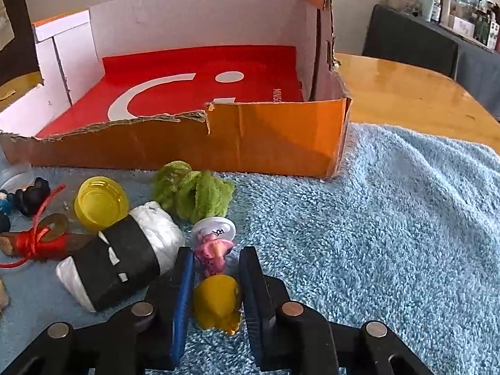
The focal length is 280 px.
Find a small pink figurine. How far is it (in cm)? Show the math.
Location: (212, 234)
Opposite edges: (196, 247), (233, 247)
Size in pixels = 233 - 196 = 37 px
Real size ≈ 1.6 cm
Depth = focal length · real size / size in pixels = 280 · 1.6 / 37 = 12.1 cm
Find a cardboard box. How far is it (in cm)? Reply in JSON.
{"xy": [275, 136], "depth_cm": 14.2}
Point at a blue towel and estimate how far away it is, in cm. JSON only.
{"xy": [424, 238], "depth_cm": 12.1}
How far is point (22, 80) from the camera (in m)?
0.494
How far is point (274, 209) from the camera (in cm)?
15.1
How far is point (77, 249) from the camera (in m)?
0.121
